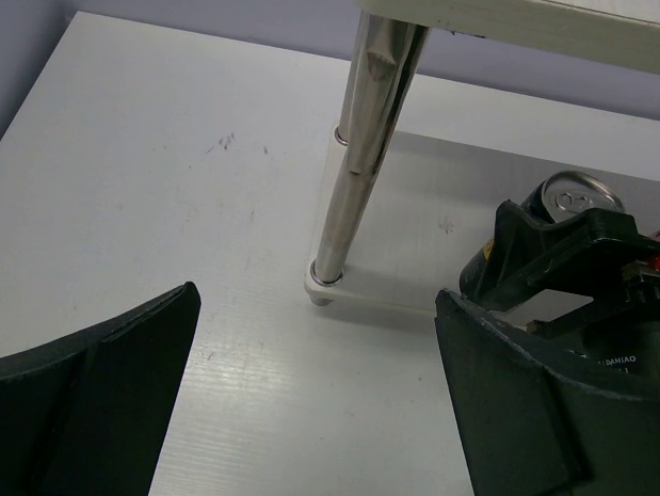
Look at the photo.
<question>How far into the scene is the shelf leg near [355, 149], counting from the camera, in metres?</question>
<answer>around 0.206 metres</answer>
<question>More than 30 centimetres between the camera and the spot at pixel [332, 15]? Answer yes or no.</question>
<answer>yes</answer>
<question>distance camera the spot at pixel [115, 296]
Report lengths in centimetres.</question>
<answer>around 41.4 centimetres</answer>
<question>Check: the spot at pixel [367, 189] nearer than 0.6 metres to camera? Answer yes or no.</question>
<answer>yes</answer>
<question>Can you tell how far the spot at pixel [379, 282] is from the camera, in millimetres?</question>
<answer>around 381 millimetres</answer>
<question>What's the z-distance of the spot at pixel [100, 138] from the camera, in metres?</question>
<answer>around 0.486 metres</answer>
